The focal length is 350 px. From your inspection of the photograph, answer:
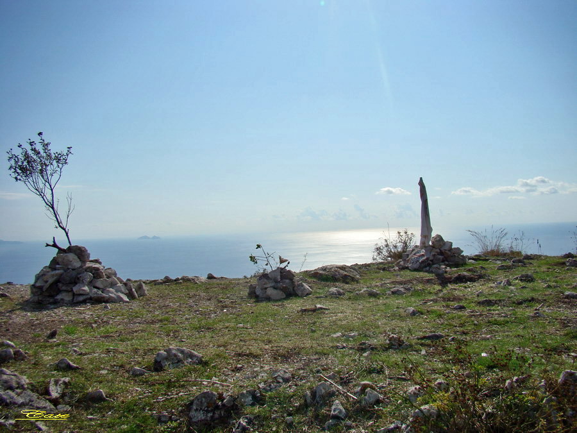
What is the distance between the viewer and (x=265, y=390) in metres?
4.86

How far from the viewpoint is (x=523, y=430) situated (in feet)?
9.72

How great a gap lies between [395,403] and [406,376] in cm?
69

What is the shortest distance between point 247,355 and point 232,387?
139cm

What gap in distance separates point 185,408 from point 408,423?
272 cm

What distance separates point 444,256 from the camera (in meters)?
18.3

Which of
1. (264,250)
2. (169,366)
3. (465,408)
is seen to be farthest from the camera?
(264,250)

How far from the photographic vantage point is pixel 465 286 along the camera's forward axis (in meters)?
12.6

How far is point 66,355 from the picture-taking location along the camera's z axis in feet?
21.2

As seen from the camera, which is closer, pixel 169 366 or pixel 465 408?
pixel 465 408

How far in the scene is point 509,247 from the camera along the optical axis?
2253 cm

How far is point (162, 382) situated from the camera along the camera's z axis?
5230 mm

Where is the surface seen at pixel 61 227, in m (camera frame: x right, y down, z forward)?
(-10.86, 0.52, 16.66)

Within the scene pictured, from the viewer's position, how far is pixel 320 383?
4.61 m

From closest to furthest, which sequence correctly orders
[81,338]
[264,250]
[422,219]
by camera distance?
[81,338]
[264,250]
[422,219]

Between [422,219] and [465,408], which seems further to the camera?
[422,219]

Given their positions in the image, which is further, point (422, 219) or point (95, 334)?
point (422, 219)

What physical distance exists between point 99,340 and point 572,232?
26.0 metres

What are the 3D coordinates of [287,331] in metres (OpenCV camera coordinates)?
(-0.02, 2.68, 8.08)

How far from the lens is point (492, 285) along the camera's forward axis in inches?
468

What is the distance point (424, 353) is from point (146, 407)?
4343 mm

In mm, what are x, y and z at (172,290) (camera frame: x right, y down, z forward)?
(-5032, 3216, 15031)

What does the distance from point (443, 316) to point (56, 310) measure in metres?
11.5
